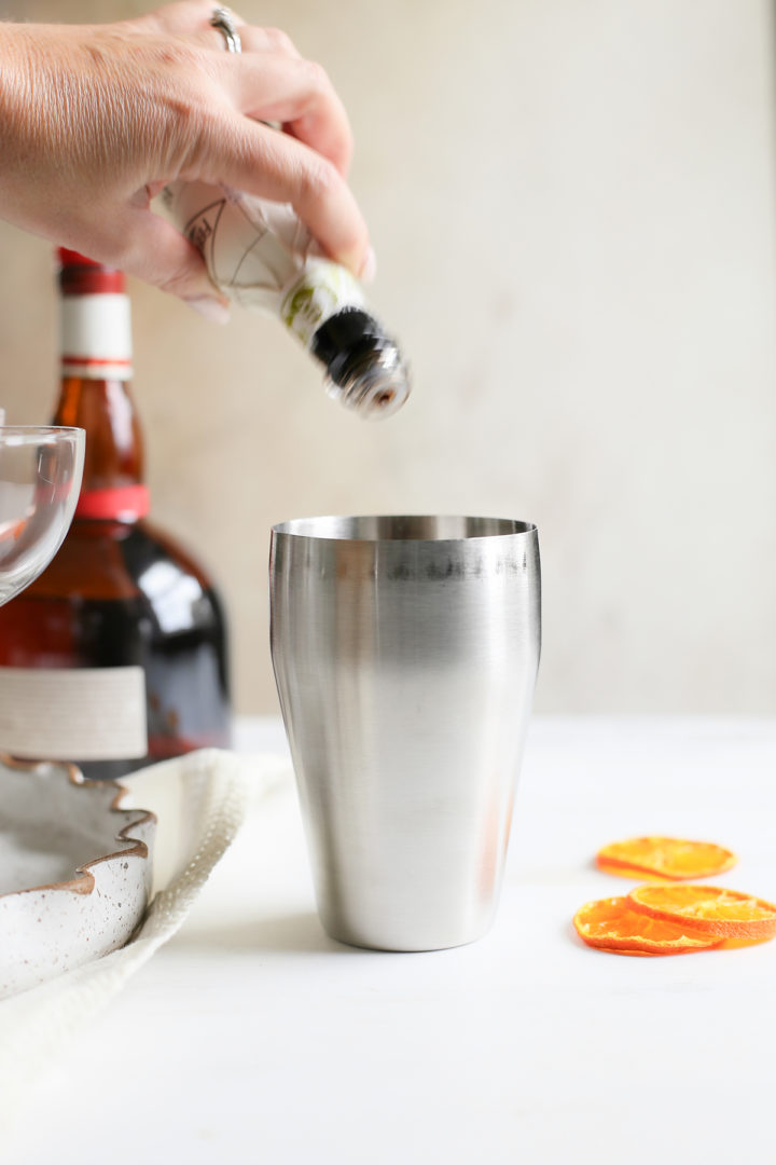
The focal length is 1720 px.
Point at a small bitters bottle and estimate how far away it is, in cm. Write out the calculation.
Pixel: (292, 290)
Edges: (178, 180), (404, 399)
Apparent size = √((404 − 178)² + (399 − 180)²) = 315 px
Actual size ≈ 11.2 cm
Depth = focal length × actual size / apparent size = 1720 × 11.2 / 315 = 61.2 cm
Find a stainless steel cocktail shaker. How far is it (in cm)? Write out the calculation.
Pixel: (406, 712)
Edges: (403, 520), (410, 949)
Apparent size = √((410 − 403)² + (949 − 520)²) = 429 px
Actual size ≈ 12.9 cm
Depth = focal length × actual size / apparent size = 1720 × 12.9 / 429 = 51.7 cm
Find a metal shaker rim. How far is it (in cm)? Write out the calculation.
Pixel: (403, 528)
Edges: (273, 528), (536, 528)
Apparent size = 536 − 273 = 263 px
Actual size ≈ 8.9 cm
Depth = focal length × actual size / apparent size = 1720 × 8.9 / 263 = 58.2 cm
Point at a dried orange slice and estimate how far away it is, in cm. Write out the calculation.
Pixel: (635, 930)
Edges: (573, 918), (717, 945)
Apparent size = √((717 − 573)² + (945 − 918)²) = 147 px
Actual size ≈ 4.6 cm
Depth = focal length × actual size / apparent size = 1720 × 4.6 / 147 = 53.8 cm
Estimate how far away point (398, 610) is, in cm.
50.4
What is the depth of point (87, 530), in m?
0.786
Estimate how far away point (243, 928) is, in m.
0.558
